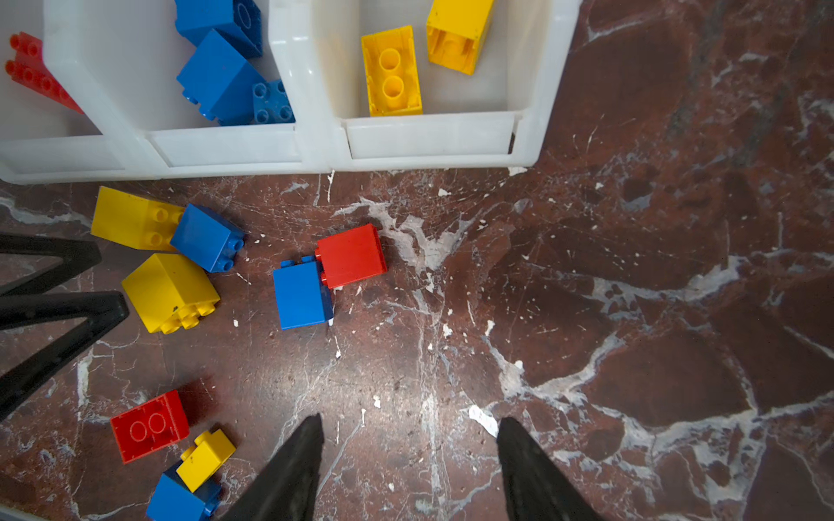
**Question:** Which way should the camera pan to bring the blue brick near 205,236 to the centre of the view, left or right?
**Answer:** left

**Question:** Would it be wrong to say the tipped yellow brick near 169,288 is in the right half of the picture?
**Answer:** yes

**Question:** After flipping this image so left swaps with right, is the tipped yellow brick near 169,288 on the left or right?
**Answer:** right

